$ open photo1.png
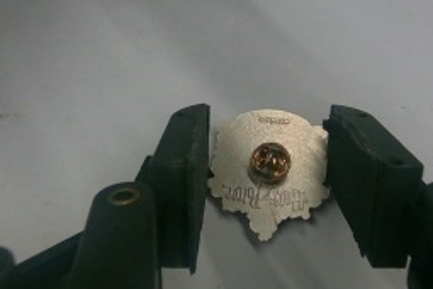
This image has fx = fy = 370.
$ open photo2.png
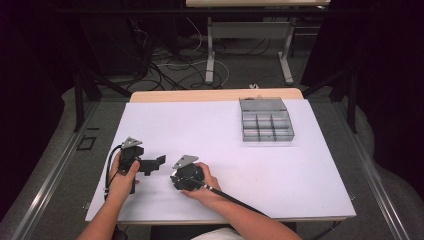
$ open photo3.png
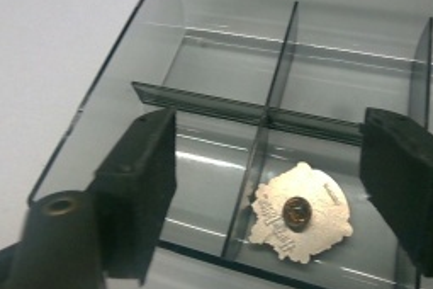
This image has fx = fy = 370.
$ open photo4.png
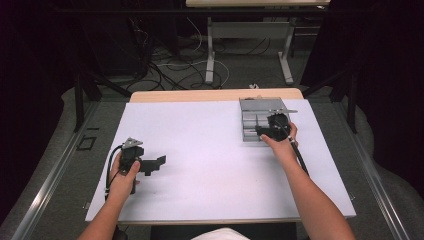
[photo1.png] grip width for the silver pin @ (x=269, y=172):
0.028m
